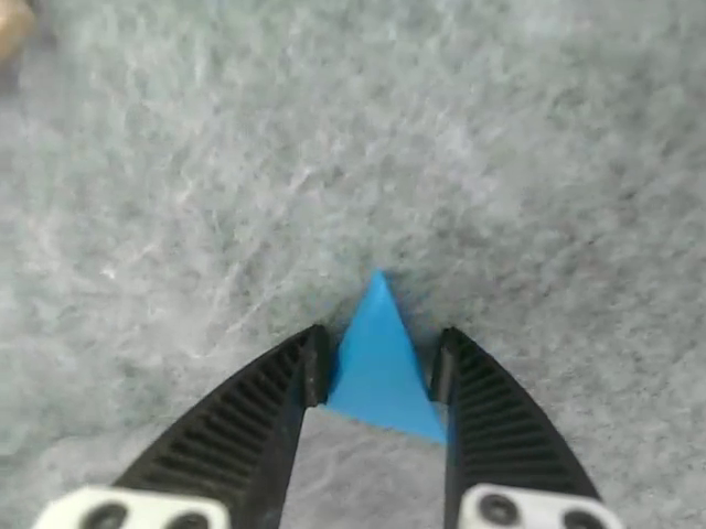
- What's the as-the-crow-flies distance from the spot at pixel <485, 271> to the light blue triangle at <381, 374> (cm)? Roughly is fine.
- approximately 4 centimetres
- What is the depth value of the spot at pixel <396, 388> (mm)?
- approximately 118 millimetres
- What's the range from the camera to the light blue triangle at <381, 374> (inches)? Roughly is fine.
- approximately 5 inches
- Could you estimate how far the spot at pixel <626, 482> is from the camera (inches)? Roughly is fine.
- approximately 6 inches
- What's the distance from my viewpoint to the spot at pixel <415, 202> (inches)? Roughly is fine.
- approximately 4 inches
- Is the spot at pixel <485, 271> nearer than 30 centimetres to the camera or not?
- yes
